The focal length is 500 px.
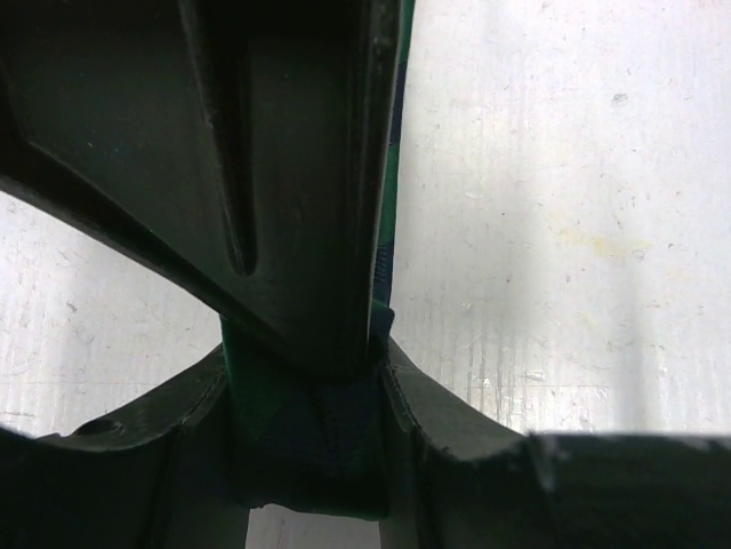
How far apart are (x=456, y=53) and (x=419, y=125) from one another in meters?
0.03

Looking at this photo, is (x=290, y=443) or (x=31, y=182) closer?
(x=31, y=182)

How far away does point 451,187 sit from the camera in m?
0.16

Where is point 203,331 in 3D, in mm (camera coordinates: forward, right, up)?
(151, -51, -18)

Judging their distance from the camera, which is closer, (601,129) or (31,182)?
(31,182)

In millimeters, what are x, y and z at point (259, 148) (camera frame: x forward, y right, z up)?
(72, -16, 18)

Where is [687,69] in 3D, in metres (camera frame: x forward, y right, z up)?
(0.175, 0.109, 0.070)

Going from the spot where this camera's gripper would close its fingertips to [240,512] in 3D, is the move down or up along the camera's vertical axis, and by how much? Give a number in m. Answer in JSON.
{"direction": "down", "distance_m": 0.036}

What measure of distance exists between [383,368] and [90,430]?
0.191ft

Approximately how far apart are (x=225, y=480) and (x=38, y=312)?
0.326ft

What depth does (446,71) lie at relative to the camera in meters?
0.17

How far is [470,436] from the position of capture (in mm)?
71

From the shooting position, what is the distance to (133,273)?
154 millimetres

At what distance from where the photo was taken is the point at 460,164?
166mm

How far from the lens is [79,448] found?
0.04m

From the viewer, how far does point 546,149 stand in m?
0.17

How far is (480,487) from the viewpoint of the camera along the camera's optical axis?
4.5cm

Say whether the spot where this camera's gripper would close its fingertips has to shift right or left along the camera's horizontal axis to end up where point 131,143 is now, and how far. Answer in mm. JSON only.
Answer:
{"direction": "left", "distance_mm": 20}

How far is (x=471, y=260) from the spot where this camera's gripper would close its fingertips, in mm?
55

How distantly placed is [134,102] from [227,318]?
0.04 meters

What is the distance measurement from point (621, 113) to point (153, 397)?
0.552 feet

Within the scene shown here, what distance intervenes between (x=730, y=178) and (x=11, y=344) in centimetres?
23.8

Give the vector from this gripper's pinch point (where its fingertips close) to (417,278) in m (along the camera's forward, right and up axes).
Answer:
(0.009, 0.031, 0.017)

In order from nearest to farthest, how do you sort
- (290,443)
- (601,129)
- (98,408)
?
(290,443) < (98,408) < (601,129)

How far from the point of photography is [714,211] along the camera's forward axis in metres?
0.17

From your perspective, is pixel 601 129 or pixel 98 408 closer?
pixel 98 408

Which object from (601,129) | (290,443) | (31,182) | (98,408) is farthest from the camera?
(601,129)
